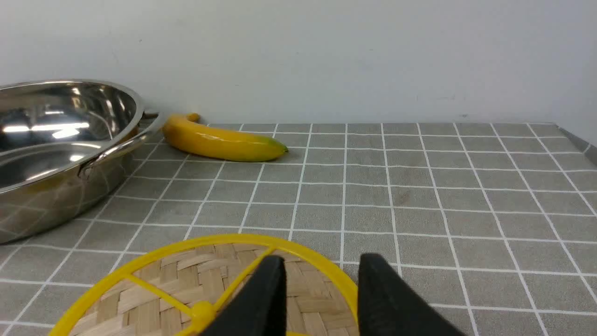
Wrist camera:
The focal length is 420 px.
Find the distance between pixel (7, 231) and the camera.
[1] 37.6 cm
[2] 26.3 cm
[1]
How far does the camera sit from pixel (516, 266)?
[1] 21.2 cm
[2] 33.8 cm
[2]
Is pixel (560, 220) or pixel (121, 70) the nearer one?
[1] pixel (560, 220)
[2] pixel (121, 70)
[1]
What's the camera's distance to pixel (580, 252)?
[1] 34.8 cm
[2] 69.8 cm
[3] 49.3 cm
[4] 24.6 cm
[1]
